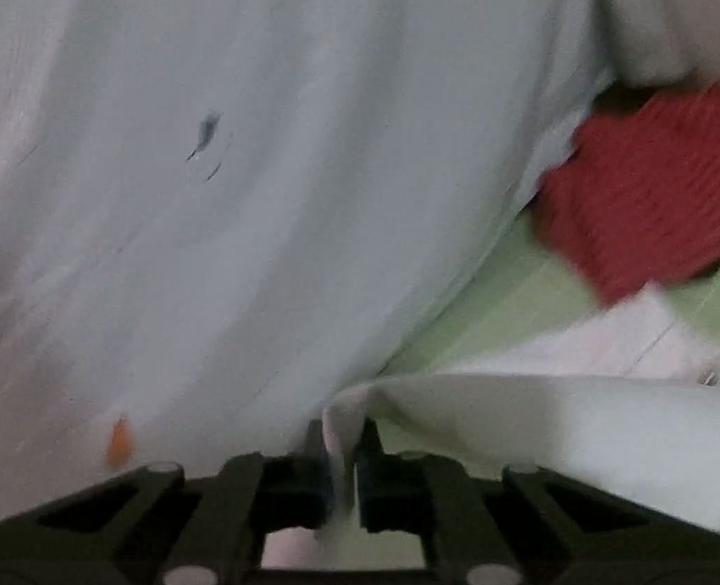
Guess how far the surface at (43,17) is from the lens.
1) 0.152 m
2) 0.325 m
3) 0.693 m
2) 0.325 m

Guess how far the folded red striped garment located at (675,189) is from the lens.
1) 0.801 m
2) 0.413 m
2) 0.413 m

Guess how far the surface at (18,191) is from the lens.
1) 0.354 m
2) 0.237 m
1) 0.354 m

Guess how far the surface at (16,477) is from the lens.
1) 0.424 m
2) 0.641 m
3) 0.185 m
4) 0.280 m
1) 0.424 m

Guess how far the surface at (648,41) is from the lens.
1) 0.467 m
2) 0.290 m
1) 0.467 m

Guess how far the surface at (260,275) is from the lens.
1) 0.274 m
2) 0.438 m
2) 0.438 m

